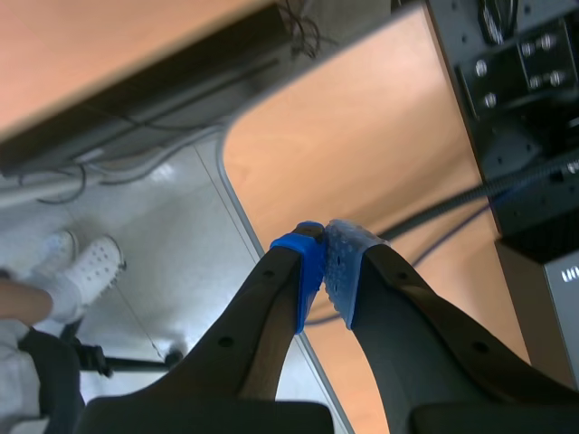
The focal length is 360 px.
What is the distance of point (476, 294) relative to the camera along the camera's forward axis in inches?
15.88

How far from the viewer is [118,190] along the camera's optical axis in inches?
40.84

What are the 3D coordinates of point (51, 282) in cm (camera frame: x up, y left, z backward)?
(-15.2, 63.1, -92.0)

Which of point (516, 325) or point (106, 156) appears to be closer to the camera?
point (516, 325)

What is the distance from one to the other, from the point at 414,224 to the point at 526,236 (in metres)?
0.124

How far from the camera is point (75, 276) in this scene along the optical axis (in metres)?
0.942

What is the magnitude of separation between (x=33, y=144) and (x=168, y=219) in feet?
1.848

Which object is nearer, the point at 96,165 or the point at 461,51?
the point at 461,51

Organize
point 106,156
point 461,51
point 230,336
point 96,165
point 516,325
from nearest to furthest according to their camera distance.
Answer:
point 230,336, point 461,51, point 516,325, point 106,156, point 96,165

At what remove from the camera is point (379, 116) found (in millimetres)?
349

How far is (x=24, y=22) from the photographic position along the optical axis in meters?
0.333

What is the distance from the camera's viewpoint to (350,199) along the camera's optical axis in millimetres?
367

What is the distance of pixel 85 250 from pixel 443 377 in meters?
1.103

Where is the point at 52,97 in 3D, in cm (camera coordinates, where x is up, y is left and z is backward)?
(12.7, 23.9, -35.0)

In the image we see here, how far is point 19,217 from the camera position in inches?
41.35

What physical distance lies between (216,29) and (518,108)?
30.8 centimetres

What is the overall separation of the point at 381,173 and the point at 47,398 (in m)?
0.732

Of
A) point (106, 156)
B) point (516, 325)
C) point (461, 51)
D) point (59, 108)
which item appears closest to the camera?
point (461, 51)

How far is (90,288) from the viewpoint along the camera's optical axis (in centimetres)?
96.0

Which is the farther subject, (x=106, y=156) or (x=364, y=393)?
(x=106, y=156)

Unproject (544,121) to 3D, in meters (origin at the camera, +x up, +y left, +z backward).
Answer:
(0.101, -0.247, -0.345)

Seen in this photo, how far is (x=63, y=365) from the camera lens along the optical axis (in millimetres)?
708

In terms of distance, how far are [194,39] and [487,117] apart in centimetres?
29.9
